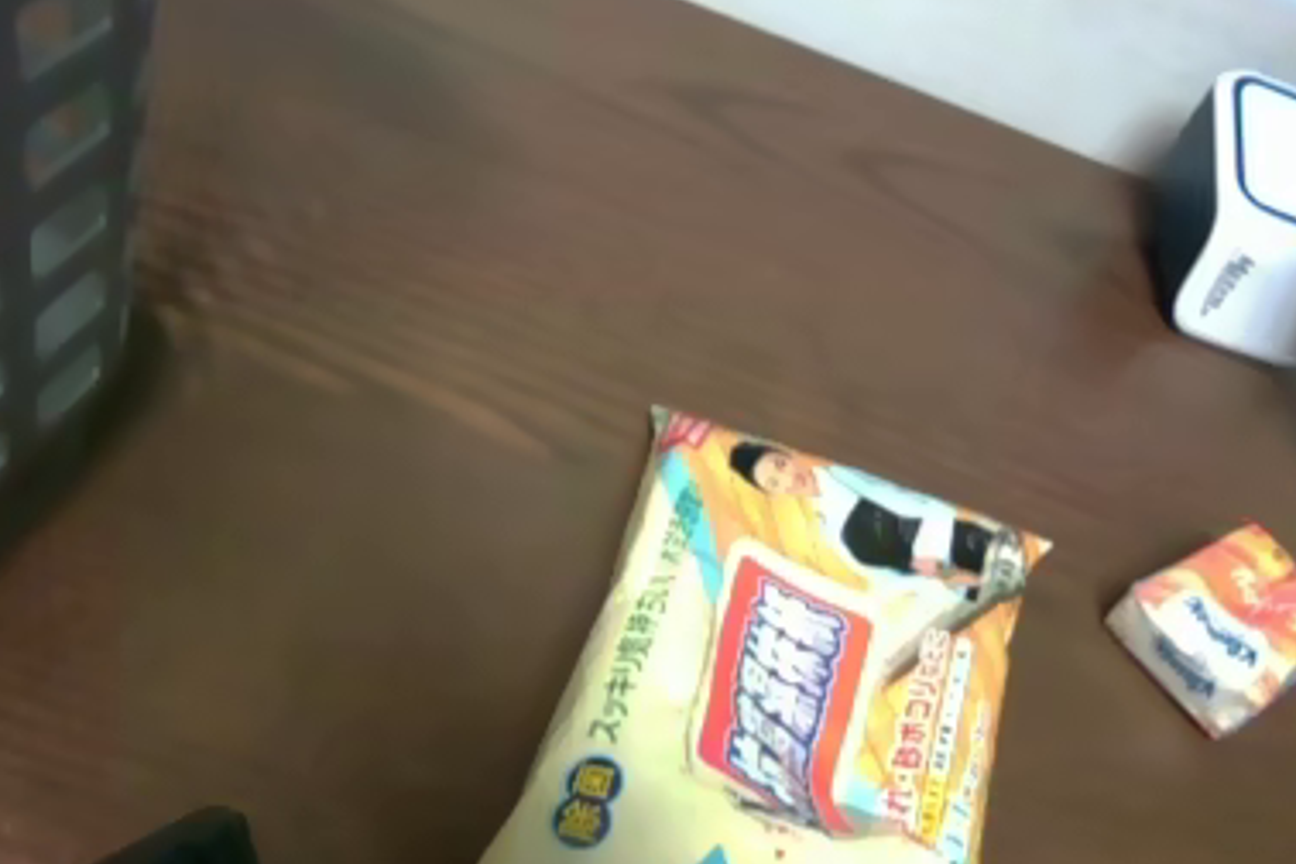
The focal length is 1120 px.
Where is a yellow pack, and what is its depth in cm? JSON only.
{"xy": [780, 759], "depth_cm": 25.3}
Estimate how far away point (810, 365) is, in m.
0.418
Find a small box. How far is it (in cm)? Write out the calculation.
Position in the image: (1232, 625)
Opposite edges: (1174, 567), (1290, 683)
Apparent span = √((1290 - 1174)² + (683 - 567)²) = 164 px
Actual span ≈ 5.1 cm
Depth = focal length × actual span / apparent span = 1120 × 5.1 / 164 = 34.8 cm
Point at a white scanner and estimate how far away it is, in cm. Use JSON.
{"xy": [1277, 180], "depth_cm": 50.5}
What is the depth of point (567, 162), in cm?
44.9
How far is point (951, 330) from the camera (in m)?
0.466
